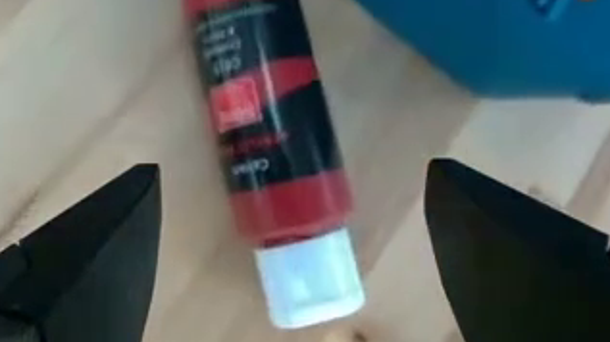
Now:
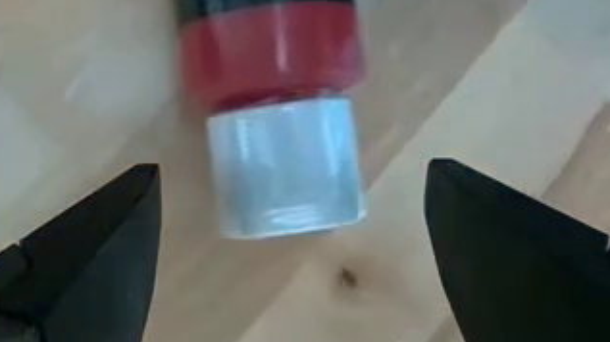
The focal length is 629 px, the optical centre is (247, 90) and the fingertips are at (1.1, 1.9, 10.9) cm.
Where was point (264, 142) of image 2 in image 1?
[293, 263]
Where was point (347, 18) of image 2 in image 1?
[337, 179]
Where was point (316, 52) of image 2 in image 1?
[320, 207]
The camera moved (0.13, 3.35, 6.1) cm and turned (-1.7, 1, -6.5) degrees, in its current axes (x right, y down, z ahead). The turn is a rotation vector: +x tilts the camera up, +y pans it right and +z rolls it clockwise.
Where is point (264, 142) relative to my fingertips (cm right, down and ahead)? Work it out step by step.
Same point in image 1: (293, 263)
Lens distortion: small
With the camera's turn undone = (293, 263) rotated by (1.7, -1, 6.5) degrees = (263, 246)
Shift in y = 246 − 142 = 104 px
Pixels from centre = 246 − 90 = 156 px
Depth = (focal length × move down − pixels from centre × move ahead) / shift = (629 × 3.35 − 156 × 6.1) / 104 = (2107.15 − 951.6) / 104 = 1155.55 / 104 = 11.1 cm
Right of the camera = (x − centre x) × depth / focal length = (264 − 247) × 11.1 / 629 = 0.3 cm
Down from the camera = (y − centre y) × depth / focal length = (142 − 90) × 11.1 / 629 = 0.9 cm
From the fingertips = (right, down, depth) − fingertips = (0.3, 0.9, 11.1) − (1.1, 1.9, 10.9) = (-0.8, -1.0, 0.2) cm
Between the fingers? maybe
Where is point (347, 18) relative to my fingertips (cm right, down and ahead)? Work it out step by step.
Same point in image 1: (337, 179)
Lens distortion: small
With the camera's turn undone = (337, 179) rotated by (1.7, -1, 6.5) degrees = (316, 169)
Shift in y = 169 − 18 = 151 px
Pixels from centre = 169 − 90 = 79 px
Depth = (focal length × move down − pixels from centre × move ahead) / shift = (629 × 3.35 − 79 × 6.1) / 151 = (2107.15 − 481.9) / 151 = 1625.25 / 151 = 10.8 cm
Right of the camera = (x − centre x) × depth / focal length = (347 − 247) × 10.8 / 629 = 1.7 cm
Down from the camera = (y − centre y) × depth / focal length = (18 − 90) × 10.8 / 629 = -1.2 cm
From the fingertips = (right, down, depth) − fingertips = (1.7, -1.2, 10.8) − (1.1, 1.9, 10.9) = (0.6, -3.1, -0.1) cm
Between the fingers? no
